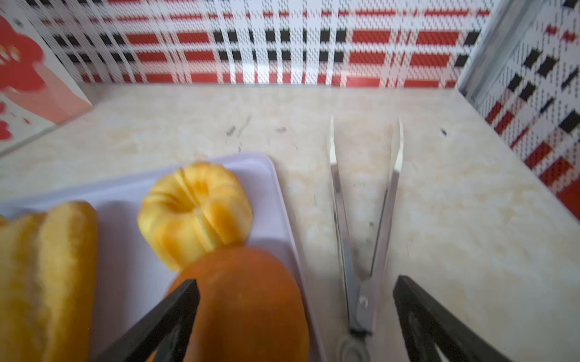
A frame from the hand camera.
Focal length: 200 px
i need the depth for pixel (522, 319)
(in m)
About 0.143 m.
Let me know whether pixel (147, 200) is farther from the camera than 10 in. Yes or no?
No.
